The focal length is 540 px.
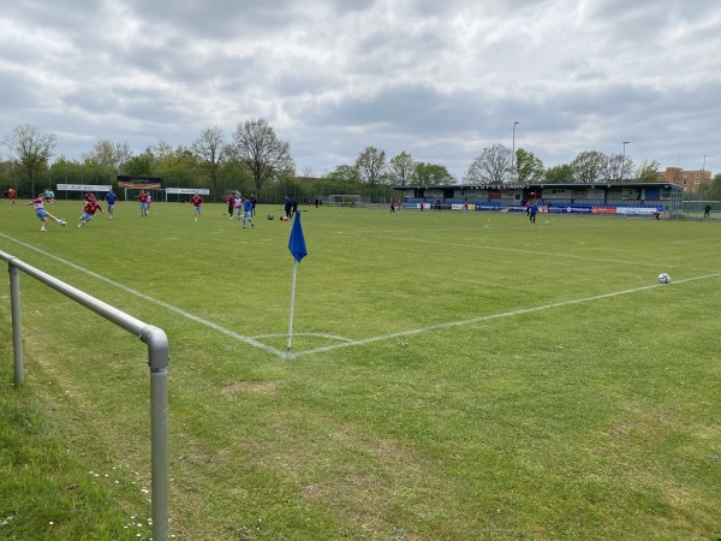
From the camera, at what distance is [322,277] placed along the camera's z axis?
495 inches

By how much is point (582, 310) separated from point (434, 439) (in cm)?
617

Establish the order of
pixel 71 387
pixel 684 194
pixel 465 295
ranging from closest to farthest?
pixel 71 387
pixel 465 295
pixel 684 194

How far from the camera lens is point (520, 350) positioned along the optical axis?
6.84m

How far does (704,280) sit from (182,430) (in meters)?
13.9

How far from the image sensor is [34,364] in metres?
5.78

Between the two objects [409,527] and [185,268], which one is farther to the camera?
[185,268]

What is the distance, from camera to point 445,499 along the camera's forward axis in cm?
343

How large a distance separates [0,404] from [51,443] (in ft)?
3.03

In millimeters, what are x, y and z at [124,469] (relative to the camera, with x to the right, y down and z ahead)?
(-1621, 1365, 3686)

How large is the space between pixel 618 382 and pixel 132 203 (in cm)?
7588

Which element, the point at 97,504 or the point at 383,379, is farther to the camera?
the point at 383,379

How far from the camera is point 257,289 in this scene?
10766mm

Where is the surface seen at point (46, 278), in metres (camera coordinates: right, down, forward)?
(-2.37, 0.06, 4.04)

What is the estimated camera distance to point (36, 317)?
789cm

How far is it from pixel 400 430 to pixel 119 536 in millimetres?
2215

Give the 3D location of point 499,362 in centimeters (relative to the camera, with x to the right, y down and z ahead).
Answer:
(163, 108, 630)

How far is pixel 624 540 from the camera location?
3.09 m

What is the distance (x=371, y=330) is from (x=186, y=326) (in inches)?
103

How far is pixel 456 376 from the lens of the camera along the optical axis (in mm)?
5742

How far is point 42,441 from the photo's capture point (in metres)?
3.99

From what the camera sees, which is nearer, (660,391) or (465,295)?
(660,391)

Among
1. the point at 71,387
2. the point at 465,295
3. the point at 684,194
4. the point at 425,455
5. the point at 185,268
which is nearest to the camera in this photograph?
the point at 425,455
